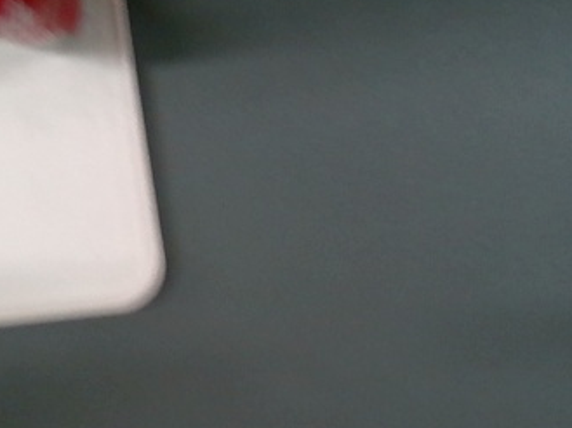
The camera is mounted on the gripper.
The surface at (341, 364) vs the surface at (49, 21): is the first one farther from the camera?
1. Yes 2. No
1
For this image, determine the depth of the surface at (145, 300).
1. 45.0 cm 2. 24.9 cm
1
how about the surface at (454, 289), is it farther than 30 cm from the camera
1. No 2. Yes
2
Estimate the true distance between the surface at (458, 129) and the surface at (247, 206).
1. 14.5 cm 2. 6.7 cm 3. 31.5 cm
1
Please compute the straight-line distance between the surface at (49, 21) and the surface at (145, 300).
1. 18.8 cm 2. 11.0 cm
1
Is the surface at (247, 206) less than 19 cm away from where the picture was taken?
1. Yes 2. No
2
